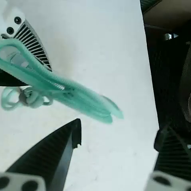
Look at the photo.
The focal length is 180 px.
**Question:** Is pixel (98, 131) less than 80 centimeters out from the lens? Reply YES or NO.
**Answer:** YES.

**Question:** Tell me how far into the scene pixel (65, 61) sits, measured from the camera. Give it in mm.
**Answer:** Pixel (65, 61) sits about 394 millimeters away.

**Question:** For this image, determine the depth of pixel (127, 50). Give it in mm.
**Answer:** Roughly 540 millimeters from the viewpoint.

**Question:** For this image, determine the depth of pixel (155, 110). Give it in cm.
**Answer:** 60.2 centimeters from the camera.

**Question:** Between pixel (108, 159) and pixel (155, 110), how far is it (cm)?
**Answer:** Somewhere around 24.6 centimeters.

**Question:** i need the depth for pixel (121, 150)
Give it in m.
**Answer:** Pixel (121, 150) sits about 0.487 meters away.

